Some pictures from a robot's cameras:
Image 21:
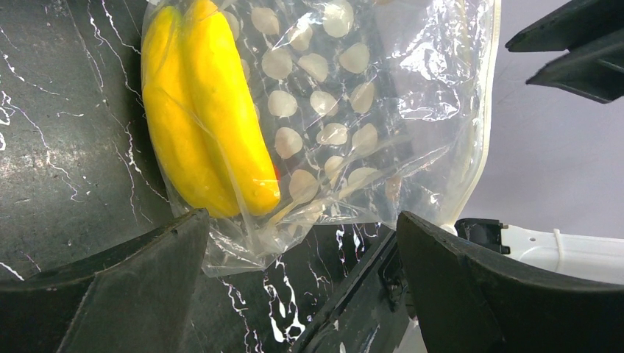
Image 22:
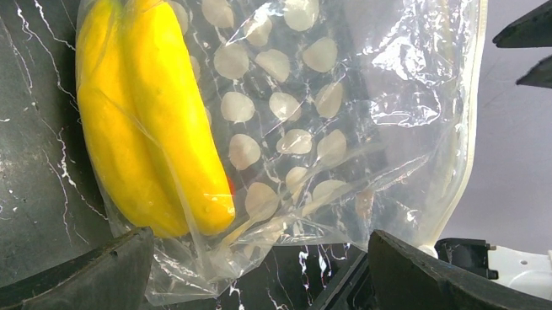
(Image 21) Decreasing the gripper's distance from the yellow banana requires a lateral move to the left.
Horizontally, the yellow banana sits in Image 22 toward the left.
